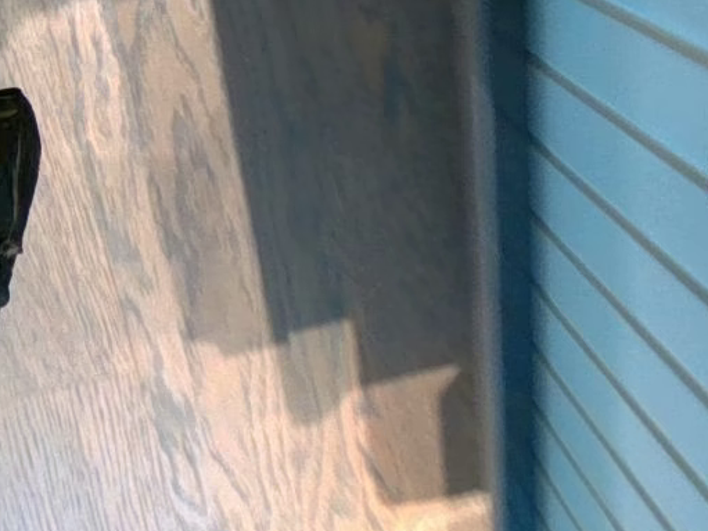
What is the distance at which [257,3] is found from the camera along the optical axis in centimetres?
44.0

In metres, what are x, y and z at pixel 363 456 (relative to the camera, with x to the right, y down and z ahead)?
(0.006, 0.128, 0.617)

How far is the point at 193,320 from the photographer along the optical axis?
20.72 inches

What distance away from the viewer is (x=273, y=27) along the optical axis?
44.8 centimetres

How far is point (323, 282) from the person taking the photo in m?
0.536

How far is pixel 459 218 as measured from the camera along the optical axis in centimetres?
53.7

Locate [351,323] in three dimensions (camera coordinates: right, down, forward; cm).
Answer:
(-0.2, 3.5, 55.7)

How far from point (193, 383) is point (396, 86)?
0.719 feet

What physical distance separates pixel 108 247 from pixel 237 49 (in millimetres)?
132

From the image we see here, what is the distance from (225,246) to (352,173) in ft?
0.273

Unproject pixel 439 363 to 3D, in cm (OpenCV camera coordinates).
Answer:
(5.5, 6.3, 59.4)

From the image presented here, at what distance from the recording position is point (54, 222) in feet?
1.550

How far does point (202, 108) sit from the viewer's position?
18.14 inches

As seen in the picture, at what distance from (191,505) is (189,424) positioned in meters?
0.068

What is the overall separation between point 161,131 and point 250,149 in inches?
1.94

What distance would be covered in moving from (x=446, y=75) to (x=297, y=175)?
0.325ft

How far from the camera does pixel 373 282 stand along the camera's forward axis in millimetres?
545

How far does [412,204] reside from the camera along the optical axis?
0.524 metres
